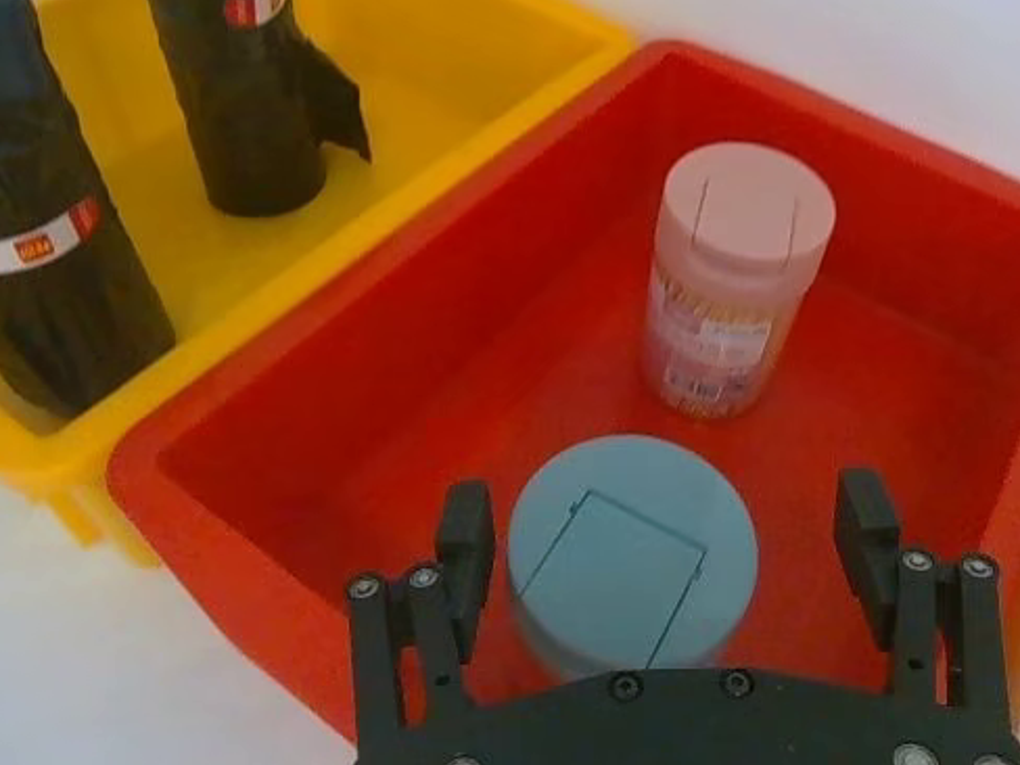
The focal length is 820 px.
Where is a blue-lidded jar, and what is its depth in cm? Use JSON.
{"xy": [630, 580], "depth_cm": 15.6}
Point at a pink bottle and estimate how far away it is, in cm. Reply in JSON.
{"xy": [734, 276], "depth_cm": 22.4}
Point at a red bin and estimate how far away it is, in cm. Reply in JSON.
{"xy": [379, 360], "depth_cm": 23.5}
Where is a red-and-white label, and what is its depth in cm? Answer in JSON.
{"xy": [30, 249], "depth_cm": 20.5}
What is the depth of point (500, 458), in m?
0.265
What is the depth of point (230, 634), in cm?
15.7
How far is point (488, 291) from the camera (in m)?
0.272
